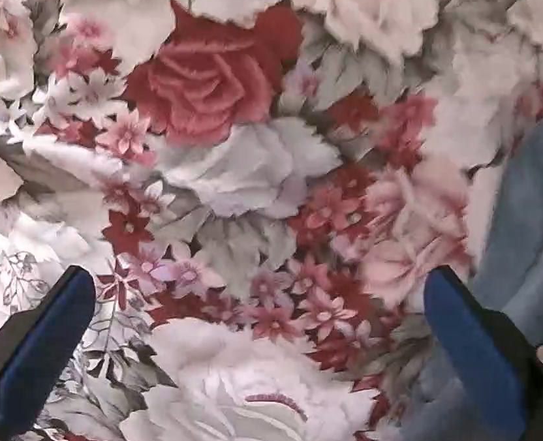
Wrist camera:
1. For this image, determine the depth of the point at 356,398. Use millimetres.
158 mm.
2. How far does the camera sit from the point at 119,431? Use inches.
It's about 5.9 in away.
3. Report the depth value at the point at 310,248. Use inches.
Somewhere near 6.6 in.
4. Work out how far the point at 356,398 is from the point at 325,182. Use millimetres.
It comes to 95 mm.
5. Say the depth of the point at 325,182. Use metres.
The point at 325,182 sits about 0.171 m away.
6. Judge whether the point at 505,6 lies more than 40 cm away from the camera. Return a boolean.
False
